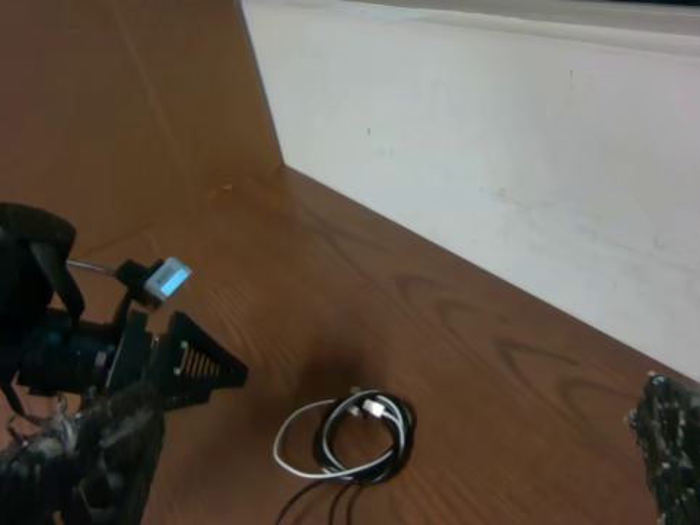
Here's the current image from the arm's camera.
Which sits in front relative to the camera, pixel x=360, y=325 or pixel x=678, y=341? Pixel x=678, y=341.
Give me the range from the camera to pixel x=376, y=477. 49.9 cm.
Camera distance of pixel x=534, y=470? 48.0 cm.
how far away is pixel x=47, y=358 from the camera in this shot 35.7 cm.
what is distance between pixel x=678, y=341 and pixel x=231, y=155 89.5 cm.
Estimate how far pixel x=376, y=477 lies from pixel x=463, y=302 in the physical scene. 28.8 cm.
